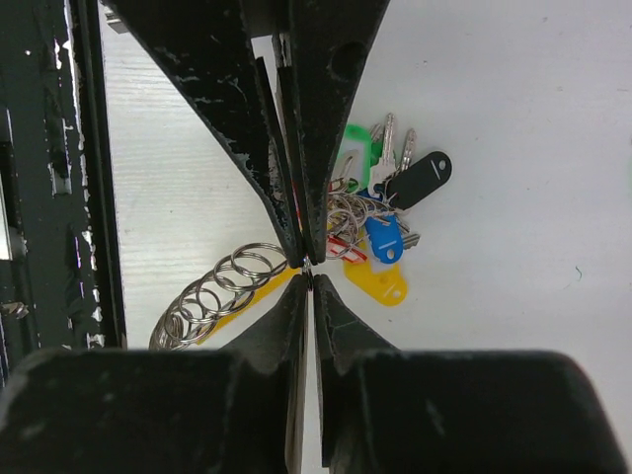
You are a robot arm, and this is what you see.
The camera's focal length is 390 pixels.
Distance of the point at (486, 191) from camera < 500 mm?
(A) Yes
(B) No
(A) Yes
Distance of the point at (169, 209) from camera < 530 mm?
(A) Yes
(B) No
(A) Yes
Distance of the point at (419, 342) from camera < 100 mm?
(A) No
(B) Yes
(A) No
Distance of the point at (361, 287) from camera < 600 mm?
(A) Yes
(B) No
(A) Yes
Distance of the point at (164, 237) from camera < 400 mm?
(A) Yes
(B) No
(A) Yes
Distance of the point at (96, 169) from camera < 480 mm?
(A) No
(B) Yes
(B) Yes
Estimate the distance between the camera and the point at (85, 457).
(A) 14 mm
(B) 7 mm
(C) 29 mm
(C) 29 mm
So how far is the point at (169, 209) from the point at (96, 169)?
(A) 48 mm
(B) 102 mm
(A) 48 mm
